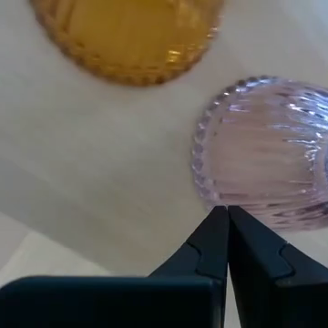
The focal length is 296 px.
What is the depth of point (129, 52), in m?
0.10
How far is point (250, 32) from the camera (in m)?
0.13
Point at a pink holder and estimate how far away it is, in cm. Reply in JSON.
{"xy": [286, 173], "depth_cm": 12.6}
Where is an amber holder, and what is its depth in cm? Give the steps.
Pixel: (126, 37)
Edges: (55, 43), (210, 43)
Apparent size = 210 - 55 = 155 px
True size ≈ 5.6 cm
Depth = focal length × true size / apparent size = 296 × 5.6 / 155 = 10.7 cm
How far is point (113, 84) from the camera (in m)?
0.11
